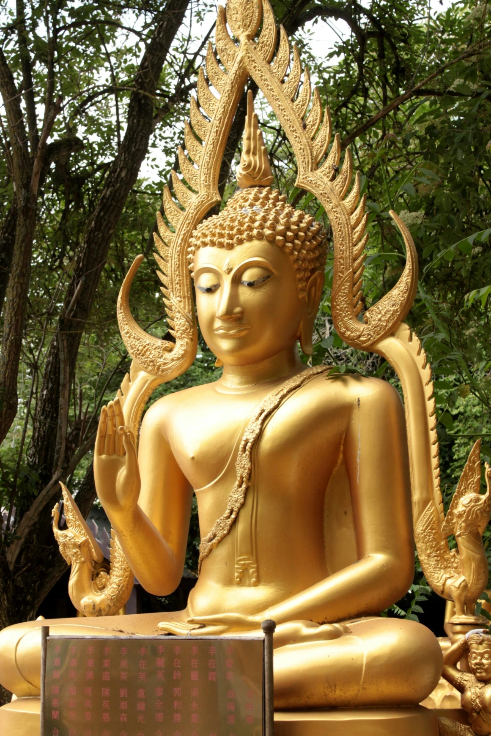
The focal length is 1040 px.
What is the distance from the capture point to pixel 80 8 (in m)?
6.06

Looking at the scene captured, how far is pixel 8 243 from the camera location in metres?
6.10

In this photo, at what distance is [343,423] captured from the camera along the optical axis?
3.79 meters

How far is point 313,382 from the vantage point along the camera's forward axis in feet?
12.9

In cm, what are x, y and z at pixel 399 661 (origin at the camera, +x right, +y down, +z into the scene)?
(46, 87, 308)

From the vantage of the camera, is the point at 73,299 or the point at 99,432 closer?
the point at 99,432

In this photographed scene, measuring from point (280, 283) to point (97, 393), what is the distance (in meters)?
2.68

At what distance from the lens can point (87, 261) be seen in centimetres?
573

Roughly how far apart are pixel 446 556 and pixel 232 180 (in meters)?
4.42

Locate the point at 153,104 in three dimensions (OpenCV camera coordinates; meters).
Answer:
(-0.52, -1.50, 5.96)

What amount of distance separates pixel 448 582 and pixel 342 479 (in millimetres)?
538

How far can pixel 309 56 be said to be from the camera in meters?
7.68

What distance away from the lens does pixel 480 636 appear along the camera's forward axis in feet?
11.1

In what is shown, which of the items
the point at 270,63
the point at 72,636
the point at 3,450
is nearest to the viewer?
the point at 72,636

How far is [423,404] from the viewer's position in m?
3.96

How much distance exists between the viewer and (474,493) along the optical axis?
382 cm

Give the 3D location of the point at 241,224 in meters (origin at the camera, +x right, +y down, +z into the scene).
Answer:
(-0.01, -0.55, 4.00)

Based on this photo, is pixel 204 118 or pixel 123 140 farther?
pixel 123 140

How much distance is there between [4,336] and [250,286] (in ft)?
5.92

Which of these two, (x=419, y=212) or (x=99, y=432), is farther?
(x=419, y=212)

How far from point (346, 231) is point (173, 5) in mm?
2568

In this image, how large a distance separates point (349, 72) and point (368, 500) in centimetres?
442

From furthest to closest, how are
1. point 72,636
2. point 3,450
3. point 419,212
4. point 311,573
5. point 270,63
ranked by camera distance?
1. point 3,450
2. point 419,212
3. point 270,63
4. point 311,573
5. point 72,636
